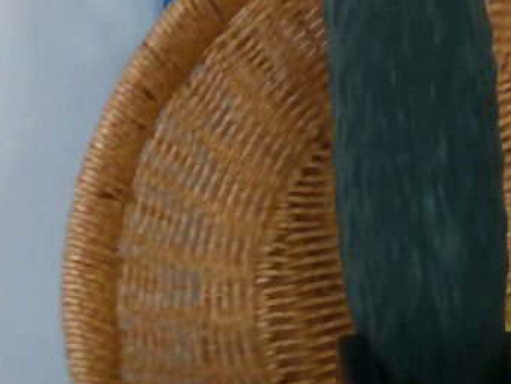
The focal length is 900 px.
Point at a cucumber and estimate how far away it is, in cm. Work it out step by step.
Location: (413, 197)
Endpoints: (339, 229), (505, 216)
Size in the image = √((505 - 339)² + (229 - 216)²) = 167 px
Real size ≈ 3.3 cm
Distance = focal length × real size / size in the image = 900 × 3.3 / 167 = 17.8 cm
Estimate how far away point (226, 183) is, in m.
0.316
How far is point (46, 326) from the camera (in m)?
0.358
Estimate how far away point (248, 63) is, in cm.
31.1
